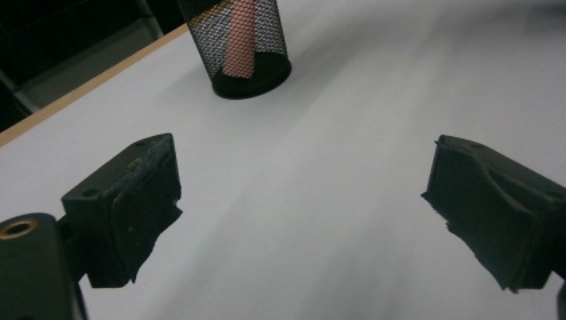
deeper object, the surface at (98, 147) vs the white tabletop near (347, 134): The surface at (98, 147)
